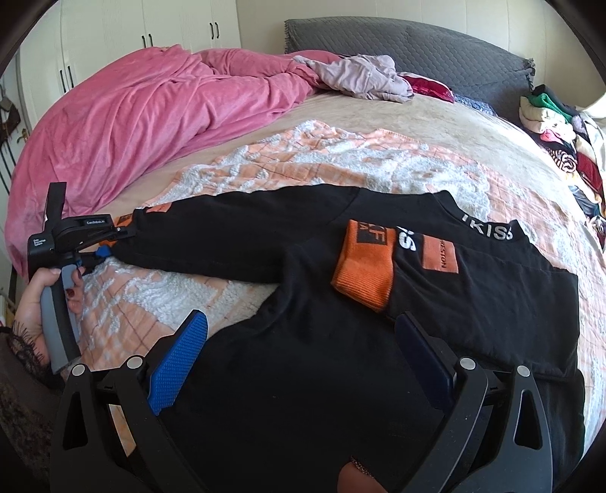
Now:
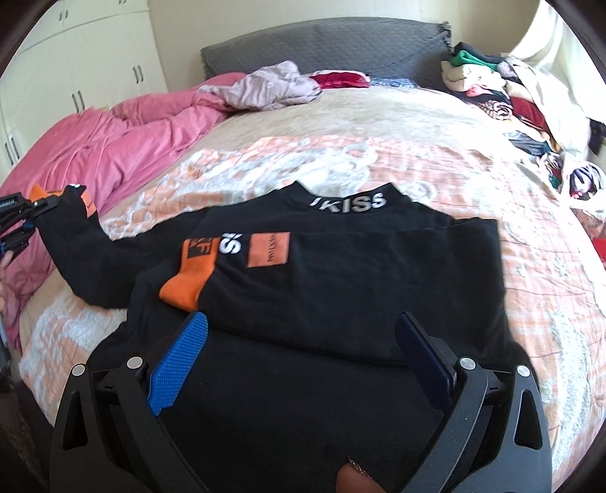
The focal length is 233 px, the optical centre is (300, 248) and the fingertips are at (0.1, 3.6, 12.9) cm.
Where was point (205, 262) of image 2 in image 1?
[384, 253]
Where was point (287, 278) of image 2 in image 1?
[463, 289]
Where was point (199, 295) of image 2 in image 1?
[390, 291]
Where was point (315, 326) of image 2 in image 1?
[488, 336]
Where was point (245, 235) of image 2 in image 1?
[417, 234]
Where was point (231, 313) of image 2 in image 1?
[426, 315]
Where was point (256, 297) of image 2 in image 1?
[441, 301]
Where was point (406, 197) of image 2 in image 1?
[526, 237]
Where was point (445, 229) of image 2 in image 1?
[550, 273]
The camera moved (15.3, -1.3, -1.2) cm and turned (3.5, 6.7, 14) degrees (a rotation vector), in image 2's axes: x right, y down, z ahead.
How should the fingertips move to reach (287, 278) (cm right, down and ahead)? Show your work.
Same point in image 1: (463, 289)
Lens distortion: too large to triangulate
Depth ≈ 20.8 cm
Right of the camera = (x − centre x) × depth ÷ focal length = (287 − 300) × 20.8 ÷ 233 = -1.2 cm
Down from the camera = (y − centre y) × depth ÷ focal length = (278 − 248) × 20.8 ÷ 233 = 2.7 cm
Offset = (right, down, depth) − fingertips = (-1.2, 2.7, 20.8) − (0.1, 3.6, 12.9) = (-1.3, -0.9, 7.9) cm
Would closing now pinch that exact spot? no
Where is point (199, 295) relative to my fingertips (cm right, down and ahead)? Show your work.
Same point in image 1: (390, 291)
Lens distortion: too large to triangulate
Depth ≈ 19.6 cm
Right of the camera ≈ -9.2 cm
Down from the camera ≈ 4.3 cm
Offset = (right, down, depth) − fingertips = (-9.2, 4.3, 19.6) − (0.1, 3.6, 12.9) = (-9.3, 0.7, 6.7) cm
Would closing now pinch that exact spot? no
